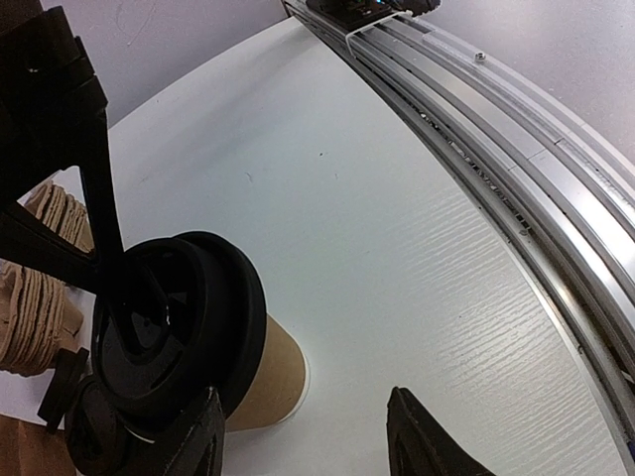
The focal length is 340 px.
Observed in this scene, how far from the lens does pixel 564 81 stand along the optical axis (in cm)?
21.6

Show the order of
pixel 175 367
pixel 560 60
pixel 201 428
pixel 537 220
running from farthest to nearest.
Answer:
pixel 560 60 → pixel 537 220 → pixel 175 367 → pixel 201 428

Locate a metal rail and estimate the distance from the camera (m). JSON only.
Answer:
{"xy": [496, 129], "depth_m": 0.220}

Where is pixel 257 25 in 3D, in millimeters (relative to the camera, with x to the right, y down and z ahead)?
(-100, -411, 580)

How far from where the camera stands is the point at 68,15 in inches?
17.01

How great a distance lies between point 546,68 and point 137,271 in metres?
0.350

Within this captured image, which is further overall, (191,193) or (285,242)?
(191,193)

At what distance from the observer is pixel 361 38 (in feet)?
1.216

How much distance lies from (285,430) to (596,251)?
8.45 inches

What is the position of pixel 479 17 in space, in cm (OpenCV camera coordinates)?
(20.4, -25.6, 31.0)

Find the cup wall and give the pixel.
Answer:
(266, 377)

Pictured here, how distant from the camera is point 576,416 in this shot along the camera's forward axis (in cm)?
11.9

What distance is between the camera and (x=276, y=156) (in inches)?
12.38

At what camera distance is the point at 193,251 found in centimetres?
11.6

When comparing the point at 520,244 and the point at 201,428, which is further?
the point at 520,244

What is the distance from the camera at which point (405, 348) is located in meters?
0.180

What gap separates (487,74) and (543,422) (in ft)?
0.898

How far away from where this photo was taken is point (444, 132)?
25.7cm

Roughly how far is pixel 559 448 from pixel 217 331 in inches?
6.95
